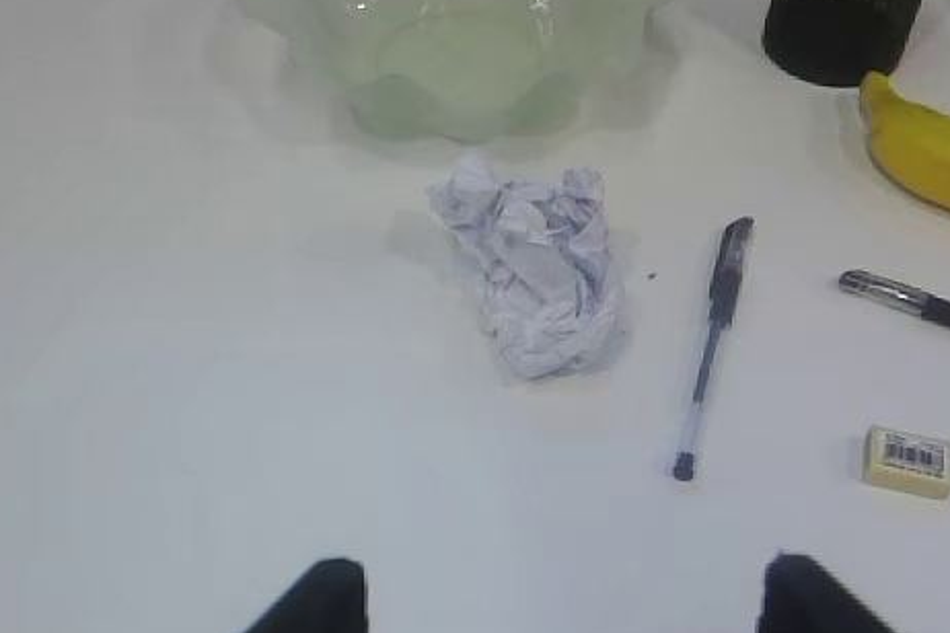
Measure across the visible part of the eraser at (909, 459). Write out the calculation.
Actual span ≈ 2.3 cm
Edge pixels: (903, 491), (915, 435)
Apparent span = √((915 − 903)² + (491 − 435)²) = 57 px
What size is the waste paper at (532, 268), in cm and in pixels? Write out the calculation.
Actual span ≈ 8.7 cm
Edge pixels: (513, 179), (556, 378)
Apparent span = √((556 − 513)² + (378 − 179)²) = 204 px
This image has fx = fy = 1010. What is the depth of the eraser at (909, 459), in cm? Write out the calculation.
Depth = focal length × actual span ÷ apparent span = 1010 × 2.3 ÷ 57 = 40.8 cm
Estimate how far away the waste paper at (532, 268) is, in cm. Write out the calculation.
Depth = focal length × actual span ÷ apparent span = 1010 × 8.7 ÷ 204 = 43.1 cm
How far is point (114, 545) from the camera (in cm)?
37.5
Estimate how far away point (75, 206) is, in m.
0.485
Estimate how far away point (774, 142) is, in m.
0.533
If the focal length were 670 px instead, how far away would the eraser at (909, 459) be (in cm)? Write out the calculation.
Depth = focal length × actual span ÷ apparent span = 670 × 2.3 ÷ 57 = 27.0 cm
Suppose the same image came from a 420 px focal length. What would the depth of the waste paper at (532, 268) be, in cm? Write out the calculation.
Depth = focal length × actual span ÷ apparent span = 420 × 8.7 ÷ 204 = 17.9 cm
